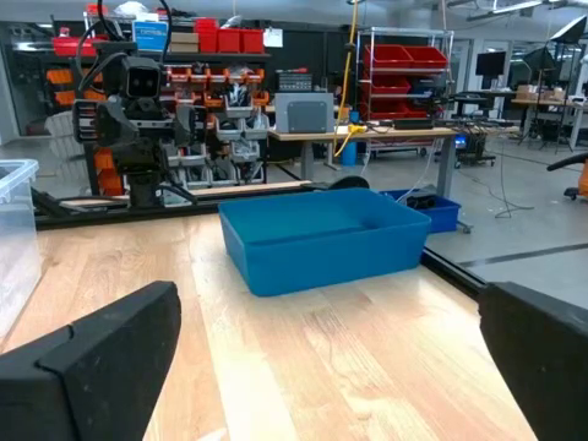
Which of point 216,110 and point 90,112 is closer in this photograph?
point 90,112

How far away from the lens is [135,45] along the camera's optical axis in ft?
1.895

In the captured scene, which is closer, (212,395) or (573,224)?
(212,395)

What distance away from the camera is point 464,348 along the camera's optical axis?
1.198 feet

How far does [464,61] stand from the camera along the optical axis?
5067 mm

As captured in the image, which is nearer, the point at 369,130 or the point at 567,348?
the point at 567,348

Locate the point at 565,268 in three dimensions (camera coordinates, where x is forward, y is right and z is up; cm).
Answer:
(232.8, 160.7, -28.7)

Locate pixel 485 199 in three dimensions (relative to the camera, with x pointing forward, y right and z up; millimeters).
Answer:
(3606, 1751, 195)

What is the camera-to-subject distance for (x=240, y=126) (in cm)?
221.4

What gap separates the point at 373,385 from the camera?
323 millimetres

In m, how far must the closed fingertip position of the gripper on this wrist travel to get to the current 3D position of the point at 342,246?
0.360

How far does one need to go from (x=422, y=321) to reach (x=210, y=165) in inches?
82.32

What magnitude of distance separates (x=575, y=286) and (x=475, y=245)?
0.626m

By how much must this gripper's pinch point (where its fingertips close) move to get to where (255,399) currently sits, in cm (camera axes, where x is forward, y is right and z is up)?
(19.9, -4.0, -12.2)

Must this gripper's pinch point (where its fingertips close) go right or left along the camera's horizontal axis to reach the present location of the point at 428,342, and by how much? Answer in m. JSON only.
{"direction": "right", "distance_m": 0.118}

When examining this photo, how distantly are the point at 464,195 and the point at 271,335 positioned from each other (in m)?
3.688

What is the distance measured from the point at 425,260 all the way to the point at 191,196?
0.443m

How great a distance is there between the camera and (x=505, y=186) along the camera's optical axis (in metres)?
3.934

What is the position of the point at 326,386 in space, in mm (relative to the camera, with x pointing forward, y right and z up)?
(322, 27, -136)

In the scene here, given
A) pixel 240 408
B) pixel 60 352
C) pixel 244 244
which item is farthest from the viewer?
pixel 244 244

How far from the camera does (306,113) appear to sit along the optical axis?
2333 millimetres

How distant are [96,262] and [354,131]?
210.5 centimetres

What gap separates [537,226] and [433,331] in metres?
3.077

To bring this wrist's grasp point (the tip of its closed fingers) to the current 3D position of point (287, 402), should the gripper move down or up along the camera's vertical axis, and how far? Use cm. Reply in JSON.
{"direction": "down", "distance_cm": 12.2}

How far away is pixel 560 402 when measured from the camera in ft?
0.251

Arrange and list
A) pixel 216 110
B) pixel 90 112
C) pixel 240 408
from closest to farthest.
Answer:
pixel 240 408, pixel 90 112, pixel 216 110

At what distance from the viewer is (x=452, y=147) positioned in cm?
300.8
